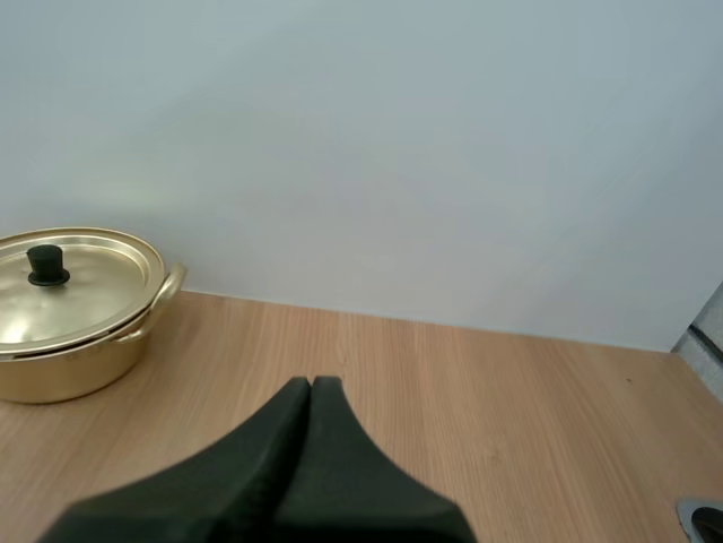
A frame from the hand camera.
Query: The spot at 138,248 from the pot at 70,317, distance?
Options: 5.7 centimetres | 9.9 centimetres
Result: 9.9 centimetres
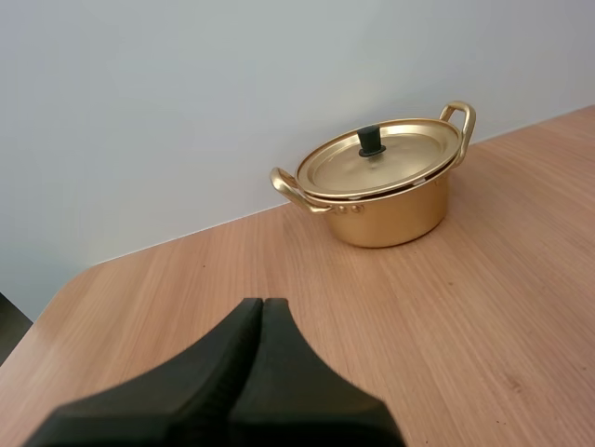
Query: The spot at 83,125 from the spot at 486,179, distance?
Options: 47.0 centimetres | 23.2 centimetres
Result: 47.0 centimetres
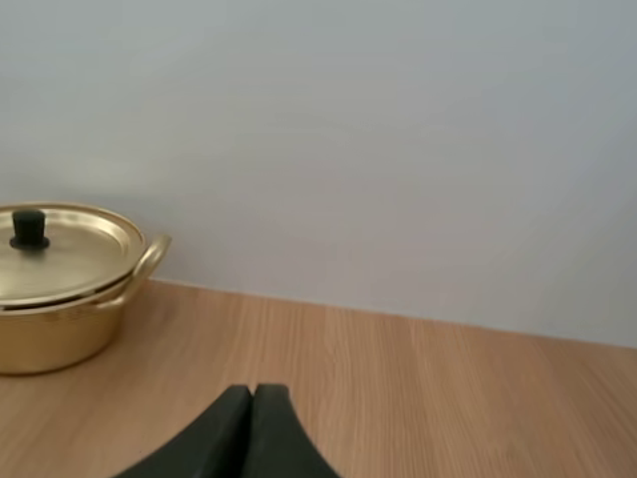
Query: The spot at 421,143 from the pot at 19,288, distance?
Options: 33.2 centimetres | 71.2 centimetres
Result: 33.2 centimetres
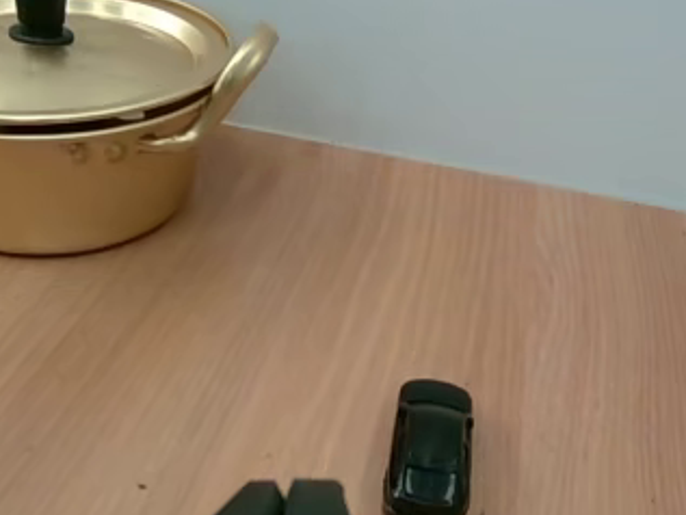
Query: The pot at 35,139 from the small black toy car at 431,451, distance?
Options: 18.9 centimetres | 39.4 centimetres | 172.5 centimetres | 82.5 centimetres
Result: 18.9 centimetres
